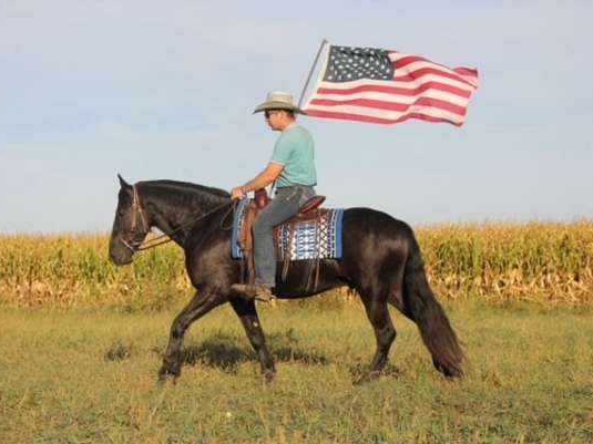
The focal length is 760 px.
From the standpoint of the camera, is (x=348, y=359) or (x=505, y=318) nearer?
(x=348, y=359)

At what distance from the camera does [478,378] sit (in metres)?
8.62

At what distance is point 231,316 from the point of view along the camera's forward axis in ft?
57.3

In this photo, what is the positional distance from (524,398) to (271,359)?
130 inches

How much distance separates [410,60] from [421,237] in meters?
9.07

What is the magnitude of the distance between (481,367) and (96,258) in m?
14.1

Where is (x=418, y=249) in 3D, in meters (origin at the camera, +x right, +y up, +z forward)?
(1.47, -0.33, 9.15)

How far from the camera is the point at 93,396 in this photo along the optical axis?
7745 mm

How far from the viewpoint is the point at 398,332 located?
46.0 ft

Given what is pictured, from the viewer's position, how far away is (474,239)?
2011 cm

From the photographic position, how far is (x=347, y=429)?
6.36 metres

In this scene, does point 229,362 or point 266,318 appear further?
point 266,318

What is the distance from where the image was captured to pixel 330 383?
8.69 m

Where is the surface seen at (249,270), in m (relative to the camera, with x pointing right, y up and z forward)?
(-0.55, -0.57, 8.88)

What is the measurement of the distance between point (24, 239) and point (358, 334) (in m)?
13.5

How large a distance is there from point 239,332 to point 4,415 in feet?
23.1

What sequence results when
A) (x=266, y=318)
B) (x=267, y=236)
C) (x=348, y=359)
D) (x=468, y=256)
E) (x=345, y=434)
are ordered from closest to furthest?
(x=345, y=434), (x=267, y=236), (x=348, y=359), (x=266, y=318), (x=468, y=256)

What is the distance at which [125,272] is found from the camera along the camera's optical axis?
68.4 feet

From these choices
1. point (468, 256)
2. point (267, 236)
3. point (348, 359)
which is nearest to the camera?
point (267, 236)

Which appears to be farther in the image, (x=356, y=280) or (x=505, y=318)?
(x=505, y=318)

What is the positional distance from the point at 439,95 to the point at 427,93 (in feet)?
0.64

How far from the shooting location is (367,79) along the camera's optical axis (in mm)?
12267

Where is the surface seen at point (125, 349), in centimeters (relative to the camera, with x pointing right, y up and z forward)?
(-271, -202, 1197)
